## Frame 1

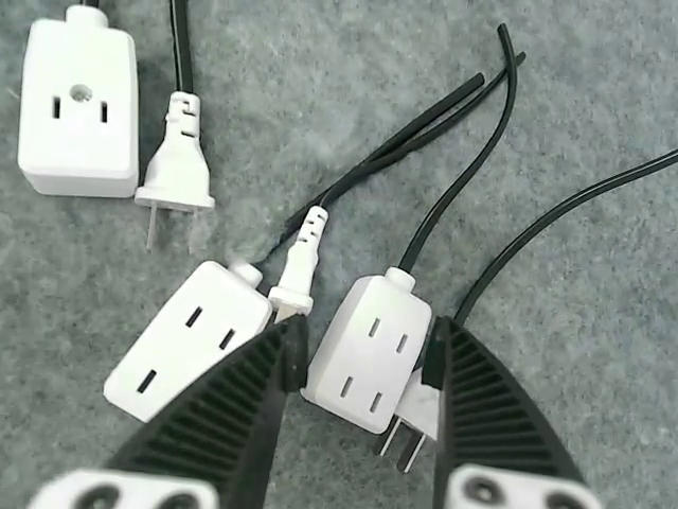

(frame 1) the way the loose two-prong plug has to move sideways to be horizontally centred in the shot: right.
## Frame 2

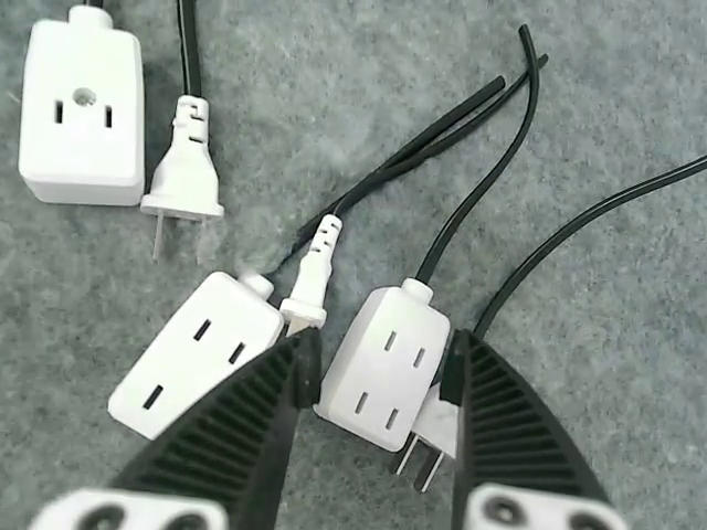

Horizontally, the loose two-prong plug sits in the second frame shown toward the left.
